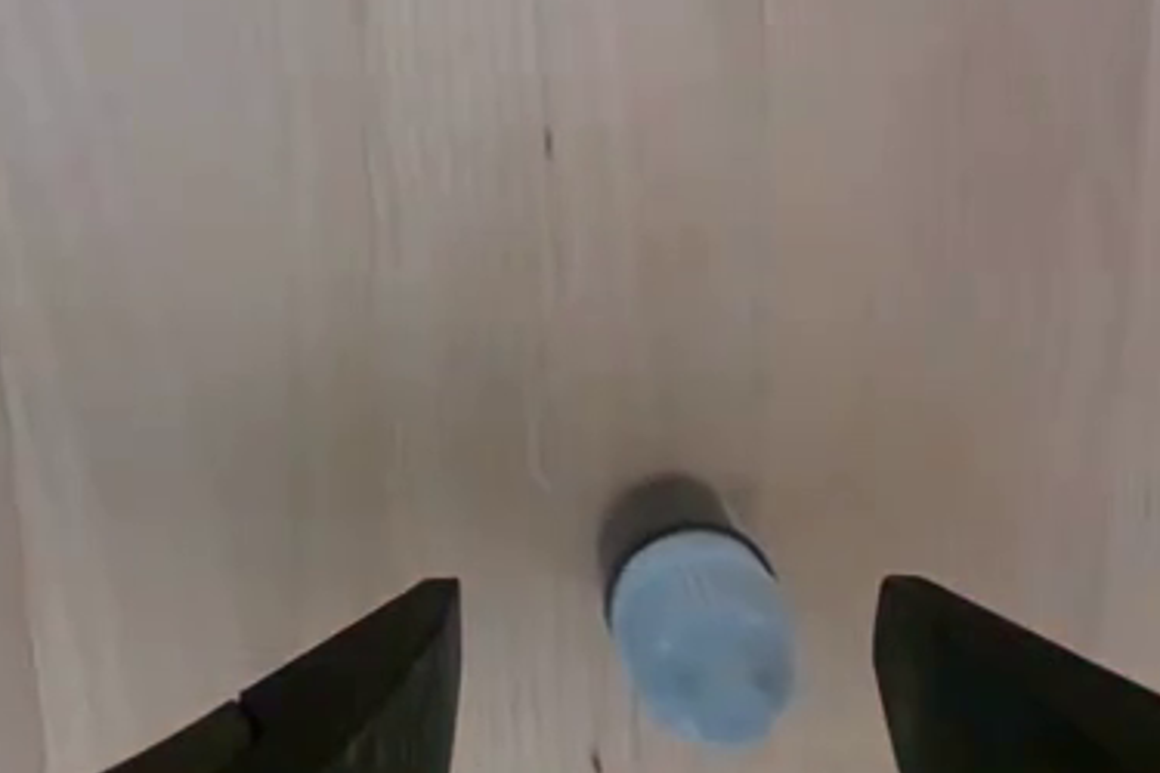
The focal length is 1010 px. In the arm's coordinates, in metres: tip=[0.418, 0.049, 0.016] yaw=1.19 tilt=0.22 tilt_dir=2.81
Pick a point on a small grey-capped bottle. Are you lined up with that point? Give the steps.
Small grey-capped bottle: pixel (697, 616)
Spot straight below the gripper: (679, 616)
Offset right in the picture ≈ 0.001 m
Offset up in the picture ≈ 0.004 m
Picture right, in the arm's axes = (cos(yaw), sin(yaw)) = (cos(1.19), sin(1.19)) = (0.372, 0.928)
Picture up, in the arm's axes = (-sin(yaw), cos(yaw)) = (-0.928, 0.372)
Move = offset right * picture right + offset up * picture up = 0.001 * (0.372, 0.928) + 0.004 * (-0.928, 0.372) = (-0.003, 0.002) m
New position = tip + move = (0.418, 0.049) + (-0.003, 0.002) = (0.415, 0.051) m
Distance to move = sqrt((-0.003)^2 + 0.002^2) = 0.004 m
Lined up (within 0.02 m)? 0.004 < 0.02, so yes
